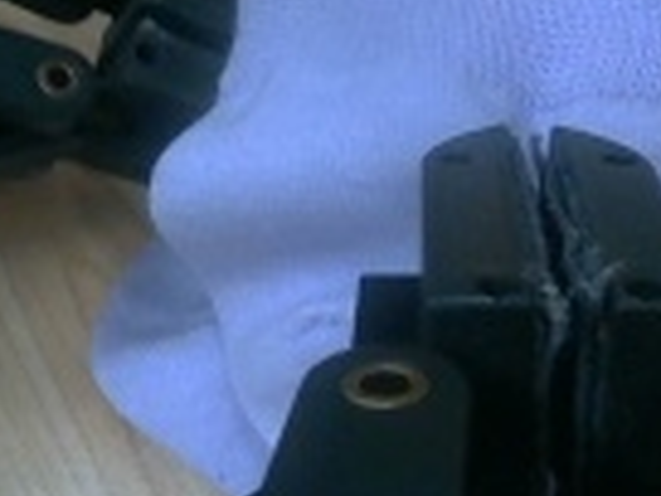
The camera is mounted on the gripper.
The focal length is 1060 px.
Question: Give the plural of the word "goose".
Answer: geese

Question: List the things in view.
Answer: pale lilac fabric, black gripper parts, wooden surface

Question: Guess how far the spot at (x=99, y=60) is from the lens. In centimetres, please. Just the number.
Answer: 13.3

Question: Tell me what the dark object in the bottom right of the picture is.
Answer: It is a black gripper with two jaws side by side.

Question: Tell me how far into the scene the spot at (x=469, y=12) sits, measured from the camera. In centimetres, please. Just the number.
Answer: 10.1

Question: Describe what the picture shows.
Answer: A black gripper is close to a piece of pale lilac fabric lying on a light wooden surface, with another dark mechanical part at the top left.

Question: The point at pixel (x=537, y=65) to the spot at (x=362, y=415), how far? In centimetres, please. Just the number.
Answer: 4.5

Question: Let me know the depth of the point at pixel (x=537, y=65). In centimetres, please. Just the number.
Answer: 9.9

